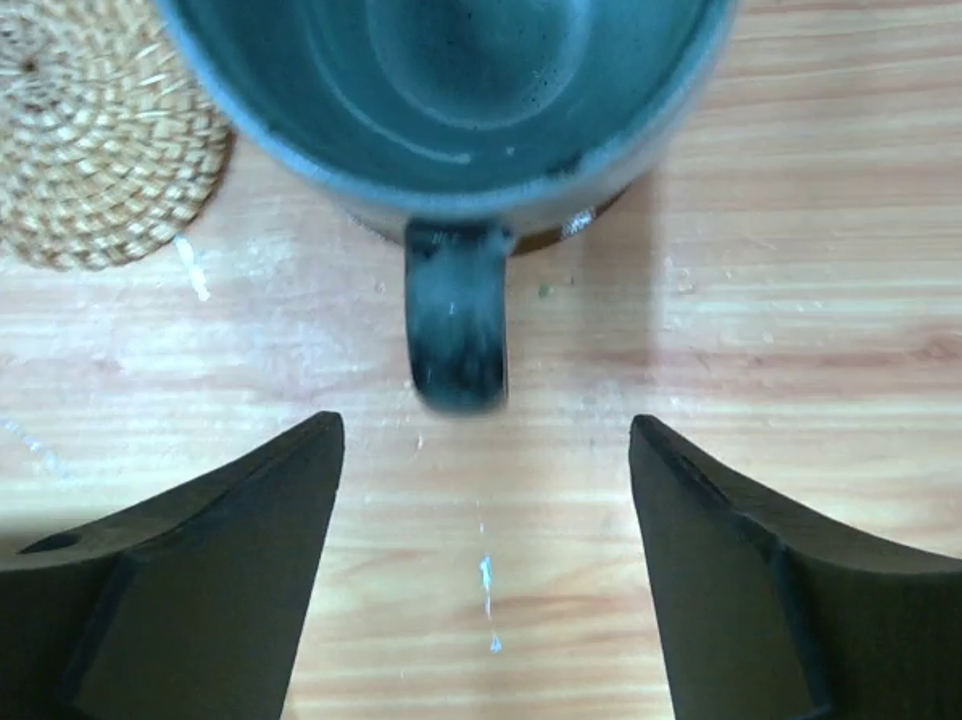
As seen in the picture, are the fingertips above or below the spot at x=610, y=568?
Above.
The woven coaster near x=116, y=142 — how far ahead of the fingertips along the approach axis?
7.4 cm.
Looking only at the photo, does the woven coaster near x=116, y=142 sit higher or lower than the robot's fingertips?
Higher.
